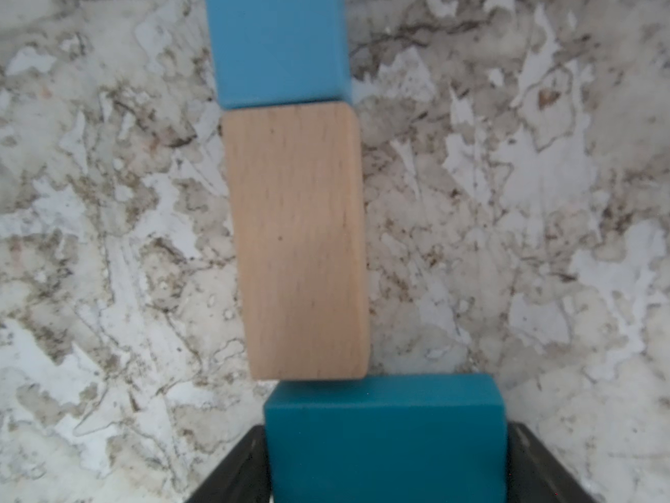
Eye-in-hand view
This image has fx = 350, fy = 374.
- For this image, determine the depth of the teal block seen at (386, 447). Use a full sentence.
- The camera sees the teal block seen at (386, 447) at a depth of 82 millimeters.
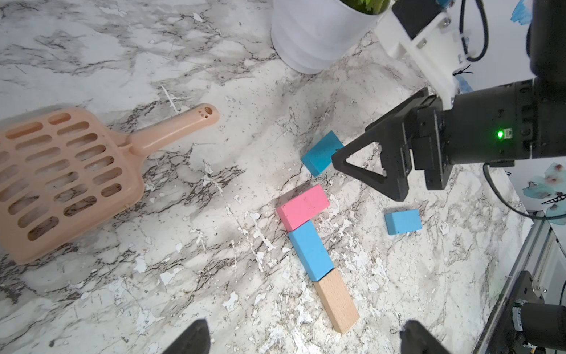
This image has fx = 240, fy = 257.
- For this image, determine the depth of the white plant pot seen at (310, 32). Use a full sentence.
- The camera sees the white plant pot seen at (310, 32) at a depth of 286 millimeters.
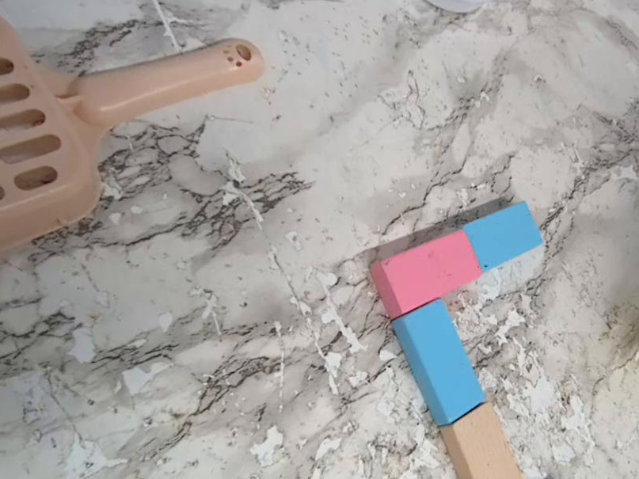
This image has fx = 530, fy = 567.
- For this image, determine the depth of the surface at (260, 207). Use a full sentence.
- The camera sees the surface at (260, 207) at a depth of 285 millimeters.
